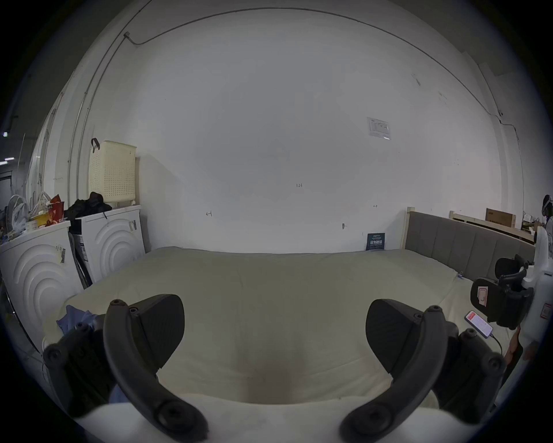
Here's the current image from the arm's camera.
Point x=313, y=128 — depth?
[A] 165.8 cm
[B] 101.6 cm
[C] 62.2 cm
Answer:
[B] 101.6 cm
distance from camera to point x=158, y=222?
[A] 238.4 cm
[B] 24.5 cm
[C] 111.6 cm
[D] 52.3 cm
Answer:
[C] 111.6 cm
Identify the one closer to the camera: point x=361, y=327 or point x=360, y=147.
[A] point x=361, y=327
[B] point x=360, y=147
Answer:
[A] point x=361, y=327
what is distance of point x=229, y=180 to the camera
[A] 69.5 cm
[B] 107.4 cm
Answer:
[B] 107.4 cm
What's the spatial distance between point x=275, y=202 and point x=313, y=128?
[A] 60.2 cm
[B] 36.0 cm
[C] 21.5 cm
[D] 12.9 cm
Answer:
[A] 60.2 cm
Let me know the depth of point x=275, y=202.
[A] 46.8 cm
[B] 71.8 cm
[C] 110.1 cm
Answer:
[C] 110.1 cm
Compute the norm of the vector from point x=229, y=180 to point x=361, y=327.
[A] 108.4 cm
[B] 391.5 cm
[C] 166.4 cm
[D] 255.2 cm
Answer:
[A] 108.4 cm
